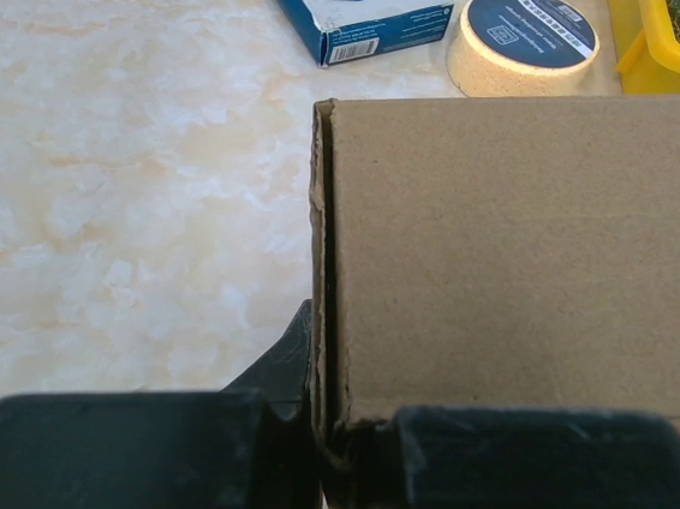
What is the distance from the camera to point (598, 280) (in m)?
0.078

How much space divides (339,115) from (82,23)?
0.360m

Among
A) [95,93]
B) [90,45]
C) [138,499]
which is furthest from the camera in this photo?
[90,45]

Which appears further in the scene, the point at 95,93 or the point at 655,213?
the point at 95,93

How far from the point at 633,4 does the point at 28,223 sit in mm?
472

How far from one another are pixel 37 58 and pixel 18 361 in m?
0.229

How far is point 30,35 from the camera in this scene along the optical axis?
343 mm

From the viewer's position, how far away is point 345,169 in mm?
88

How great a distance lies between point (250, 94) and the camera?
1.097 feet

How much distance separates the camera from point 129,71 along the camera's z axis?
33.4 cm

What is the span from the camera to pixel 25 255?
0.255 meters

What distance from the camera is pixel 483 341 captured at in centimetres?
7.2

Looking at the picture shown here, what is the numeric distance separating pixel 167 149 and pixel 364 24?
0.166 m

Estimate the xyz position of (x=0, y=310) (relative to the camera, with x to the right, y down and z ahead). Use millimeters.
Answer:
(-177, 29, 239)

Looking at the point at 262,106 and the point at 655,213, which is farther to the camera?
the point at 262,106

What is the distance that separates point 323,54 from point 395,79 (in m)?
0.058

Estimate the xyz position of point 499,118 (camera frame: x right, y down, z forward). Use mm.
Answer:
(32, -28, 96)

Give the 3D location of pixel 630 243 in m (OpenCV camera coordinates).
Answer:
(0.050, -0.002, 0.081)

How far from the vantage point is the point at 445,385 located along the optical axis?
0.068 m

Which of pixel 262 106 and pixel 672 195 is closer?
pixel 672 195

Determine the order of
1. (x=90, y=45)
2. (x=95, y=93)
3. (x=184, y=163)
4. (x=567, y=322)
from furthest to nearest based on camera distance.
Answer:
(x=90, y=45)
(x=95, y=93)
(x=184, y=163)
(x=567, y=322)

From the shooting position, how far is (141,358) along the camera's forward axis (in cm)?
23.5
